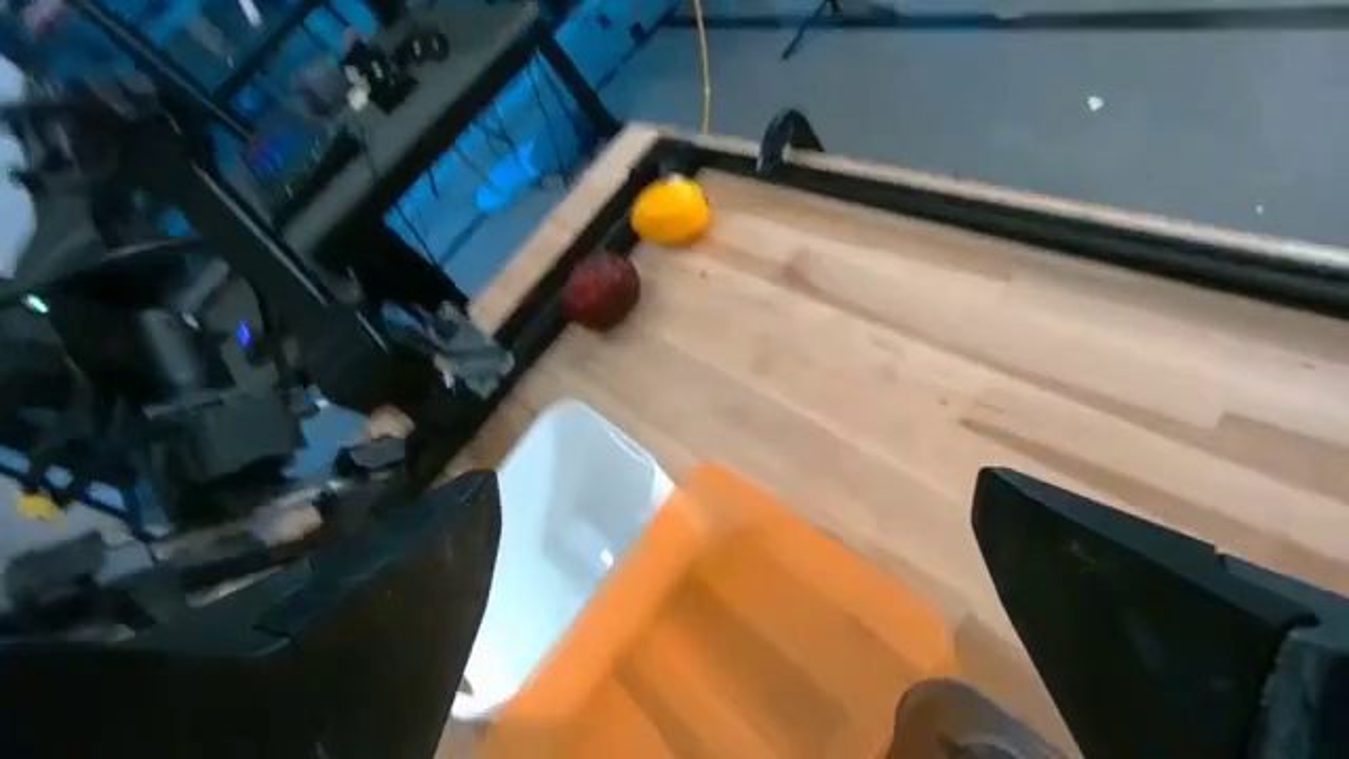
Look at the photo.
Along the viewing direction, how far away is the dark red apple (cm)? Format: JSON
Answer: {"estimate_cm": 62.9}
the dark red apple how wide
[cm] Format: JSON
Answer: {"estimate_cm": 6.2}
